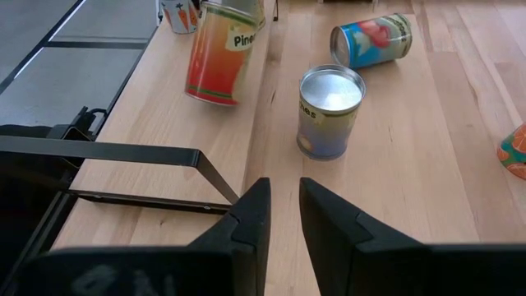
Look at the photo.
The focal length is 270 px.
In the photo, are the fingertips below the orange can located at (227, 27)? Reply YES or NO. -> YES.
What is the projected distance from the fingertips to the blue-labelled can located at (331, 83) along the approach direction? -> About 0.194 meters.
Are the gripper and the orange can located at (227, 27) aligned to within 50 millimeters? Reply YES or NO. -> NO.
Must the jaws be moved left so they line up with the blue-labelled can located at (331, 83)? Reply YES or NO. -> NO.
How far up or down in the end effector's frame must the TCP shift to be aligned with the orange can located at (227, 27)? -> 0.076 meters up.
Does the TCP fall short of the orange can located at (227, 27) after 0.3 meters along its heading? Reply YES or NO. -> NO.
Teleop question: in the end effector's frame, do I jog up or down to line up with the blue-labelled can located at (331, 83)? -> Up.
